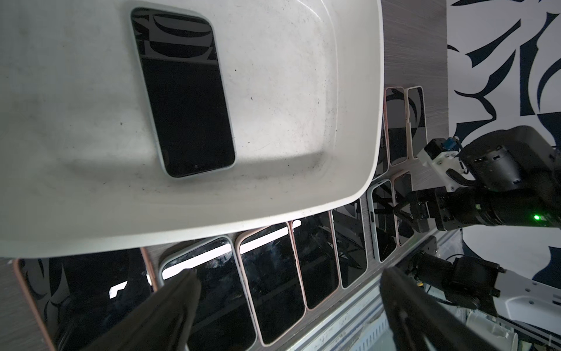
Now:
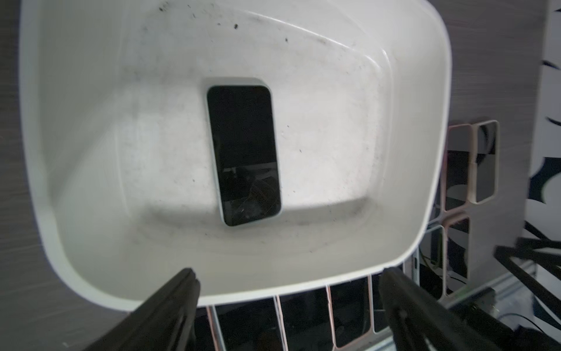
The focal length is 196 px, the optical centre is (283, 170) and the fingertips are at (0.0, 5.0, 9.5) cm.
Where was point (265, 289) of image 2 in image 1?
[221, 225]
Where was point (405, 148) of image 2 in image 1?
[352, 100]
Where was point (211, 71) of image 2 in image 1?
out of view
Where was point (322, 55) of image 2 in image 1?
[266, 1]
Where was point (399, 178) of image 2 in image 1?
[350, 129]
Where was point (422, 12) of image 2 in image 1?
out of view
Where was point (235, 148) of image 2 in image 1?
[173, 89]
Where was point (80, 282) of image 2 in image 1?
out of view
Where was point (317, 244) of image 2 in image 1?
[277, 193]
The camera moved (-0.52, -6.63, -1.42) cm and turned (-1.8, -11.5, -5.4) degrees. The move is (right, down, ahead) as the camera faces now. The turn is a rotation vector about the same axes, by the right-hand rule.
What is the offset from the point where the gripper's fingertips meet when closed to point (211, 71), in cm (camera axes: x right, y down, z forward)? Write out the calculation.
Same point in image 1: out of view, so can't triangulate
Depth ≈ 20.2 cm
Right of the camera ≈ -7.4 cm
Down from the camera ≈ -9.5 cm
From the fingertips = (right, down, depth) − fingertips = (-7.4, -9.5, 20.2) − (0.0, 5.0, 9.5) = (-7.4, -14.5, 10.7) cm
Would closing now pinch that exact spot? no
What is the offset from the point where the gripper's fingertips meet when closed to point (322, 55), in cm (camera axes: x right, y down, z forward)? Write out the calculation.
Same point in image 1: (266, 1)
Lens distortion: small
With the camera's turn undone = (266, 1) rotated by (1.8, 11.5, 5.4) degrees = (322, -11)
Parallax in y = -11 − 55 = -66 px
Pixels from centre = -11 − 170 = -181 px
Depth = (focal length × move down − pixels from centre × move ahead) / parallax = (196 × (-6.63) − (-181) × (-1.42)) / (-66) = (-1299.48 − 257.02) / (-66) = -1556.5 / (-66) = 23.6 cm
Right of the camera ≈ 4.7 cm
Down from the camera ≈ -13.0 cm
From the fingertips = (right, down, depth) − fingertips = (4.7, -13.0, 23.6) − (0.0, 5.0, 9.5) = (4.7, -18.0, 14.1) cm
Would closing now pinch that exact spot? no
